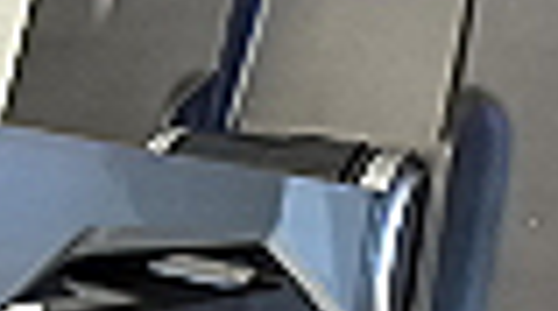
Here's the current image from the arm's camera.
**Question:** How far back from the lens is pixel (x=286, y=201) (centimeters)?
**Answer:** 27.7 centimeters

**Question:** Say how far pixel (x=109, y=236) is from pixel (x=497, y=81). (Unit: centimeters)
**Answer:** 29.9 centimeters

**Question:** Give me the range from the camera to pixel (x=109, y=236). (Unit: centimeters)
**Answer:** 18.2 centimeters

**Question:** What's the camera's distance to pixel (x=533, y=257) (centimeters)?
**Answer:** 37.1 centimeters

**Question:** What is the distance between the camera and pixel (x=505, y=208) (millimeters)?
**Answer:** 383 millimeters

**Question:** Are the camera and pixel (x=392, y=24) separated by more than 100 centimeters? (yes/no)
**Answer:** no

